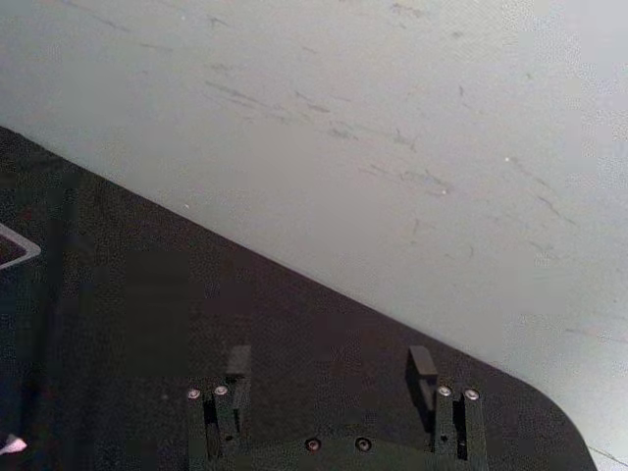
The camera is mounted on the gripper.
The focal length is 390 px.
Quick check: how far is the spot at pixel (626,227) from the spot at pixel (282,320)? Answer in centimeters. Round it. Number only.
33
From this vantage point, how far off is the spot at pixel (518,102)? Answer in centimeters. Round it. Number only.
34
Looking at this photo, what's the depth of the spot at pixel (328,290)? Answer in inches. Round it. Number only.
17
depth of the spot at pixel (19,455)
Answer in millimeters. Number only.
211
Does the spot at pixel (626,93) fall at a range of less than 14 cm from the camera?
no
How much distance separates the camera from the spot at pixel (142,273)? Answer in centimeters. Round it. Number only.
35
